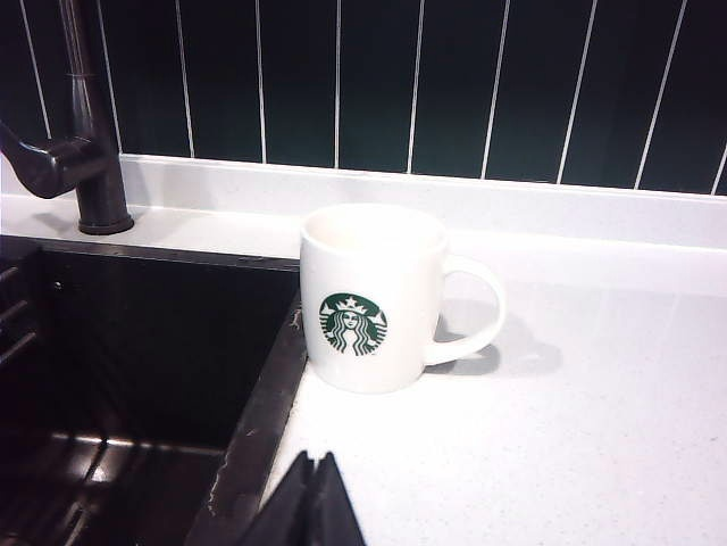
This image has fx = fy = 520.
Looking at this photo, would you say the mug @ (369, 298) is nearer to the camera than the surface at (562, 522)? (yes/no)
No.
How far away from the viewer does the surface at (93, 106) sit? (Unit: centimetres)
46.0
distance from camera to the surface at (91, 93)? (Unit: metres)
0.456
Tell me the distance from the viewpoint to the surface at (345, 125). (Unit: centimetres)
52.8
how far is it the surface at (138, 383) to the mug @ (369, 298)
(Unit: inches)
12.7
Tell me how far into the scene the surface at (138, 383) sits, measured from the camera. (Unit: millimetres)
492
